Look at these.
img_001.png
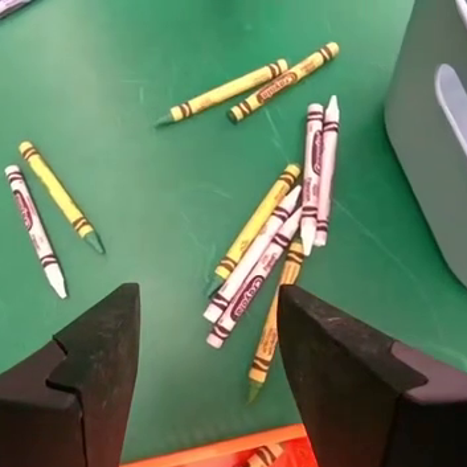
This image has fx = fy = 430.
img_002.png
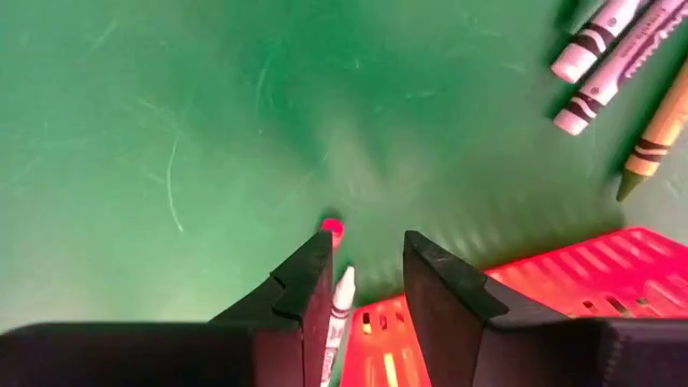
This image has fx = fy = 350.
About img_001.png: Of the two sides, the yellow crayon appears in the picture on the right.
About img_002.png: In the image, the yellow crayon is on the right.
